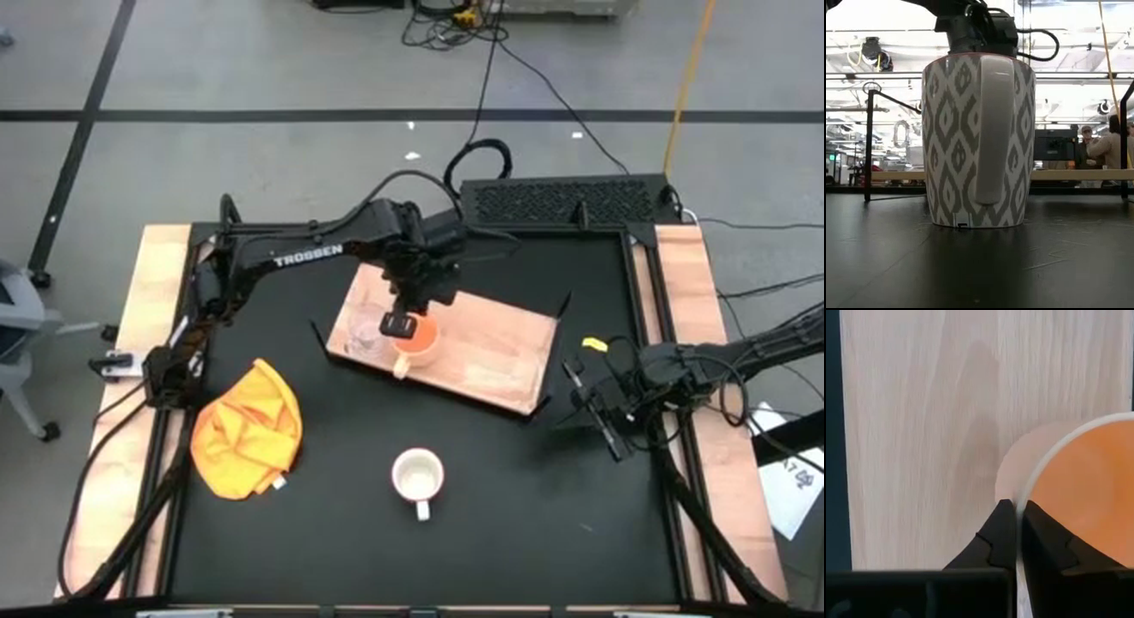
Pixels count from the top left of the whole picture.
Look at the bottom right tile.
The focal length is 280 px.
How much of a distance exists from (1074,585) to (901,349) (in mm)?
179

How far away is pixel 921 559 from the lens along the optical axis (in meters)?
0.198

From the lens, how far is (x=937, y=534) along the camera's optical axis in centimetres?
19.6

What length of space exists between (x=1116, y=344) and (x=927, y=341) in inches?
4.96

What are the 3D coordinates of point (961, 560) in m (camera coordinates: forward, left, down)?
(0.062, 0.004, 0.022)

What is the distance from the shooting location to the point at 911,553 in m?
0.198

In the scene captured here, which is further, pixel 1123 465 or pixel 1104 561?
pixel 1123 465

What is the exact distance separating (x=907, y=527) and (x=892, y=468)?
0.042 metres

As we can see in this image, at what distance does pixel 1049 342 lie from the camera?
0.182 m

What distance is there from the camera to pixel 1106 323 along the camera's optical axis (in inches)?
7.10

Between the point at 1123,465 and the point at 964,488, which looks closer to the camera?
the point at 1123,465

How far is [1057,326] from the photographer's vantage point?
0.181m

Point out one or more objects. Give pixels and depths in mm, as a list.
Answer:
- board (921, 421): 188 mm

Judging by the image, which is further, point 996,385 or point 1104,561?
point 996,385

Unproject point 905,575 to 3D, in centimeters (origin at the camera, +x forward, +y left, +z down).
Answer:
(3.5, 0.9, 1.4)

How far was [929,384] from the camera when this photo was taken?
186 millimetres

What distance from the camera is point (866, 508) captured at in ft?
0.640
